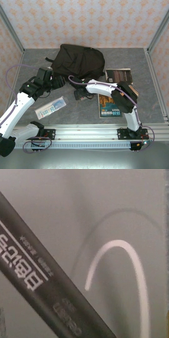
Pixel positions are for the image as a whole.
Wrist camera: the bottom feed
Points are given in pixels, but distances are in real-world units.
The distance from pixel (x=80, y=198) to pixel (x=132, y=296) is 3 cm.
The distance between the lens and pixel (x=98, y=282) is 8 cm.
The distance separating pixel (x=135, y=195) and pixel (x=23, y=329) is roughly 5 cm.
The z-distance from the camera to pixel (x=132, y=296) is 8 cm.
